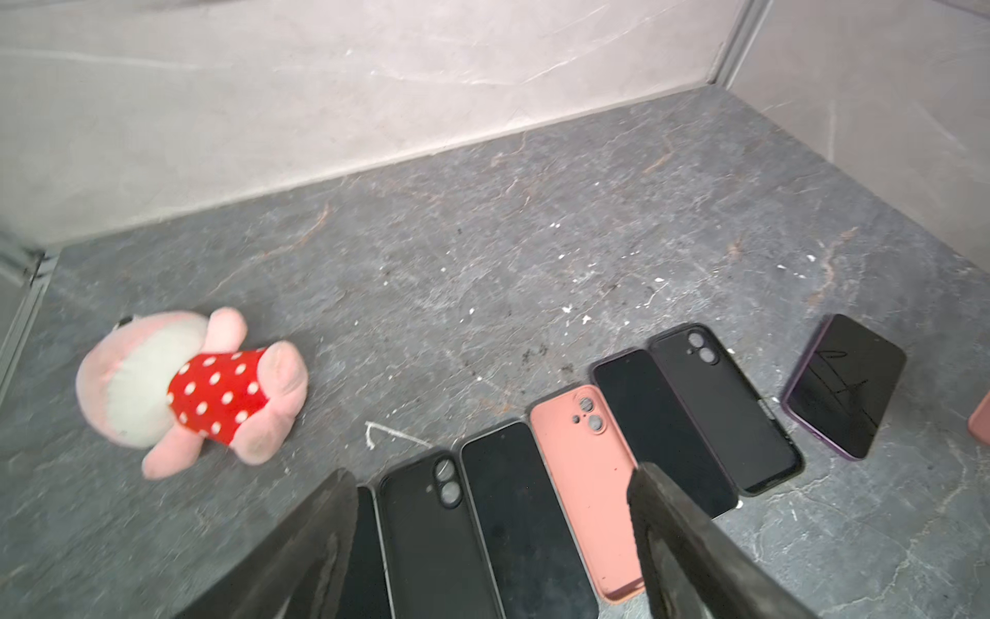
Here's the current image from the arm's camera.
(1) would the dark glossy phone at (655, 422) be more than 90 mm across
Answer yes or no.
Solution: No.
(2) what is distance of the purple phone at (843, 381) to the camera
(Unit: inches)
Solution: 14.0
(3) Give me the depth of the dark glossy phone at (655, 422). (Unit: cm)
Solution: 33.2
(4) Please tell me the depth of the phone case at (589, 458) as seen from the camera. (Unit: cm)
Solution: 31.7
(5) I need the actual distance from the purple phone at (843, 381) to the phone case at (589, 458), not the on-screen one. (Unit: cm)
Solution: 28.0
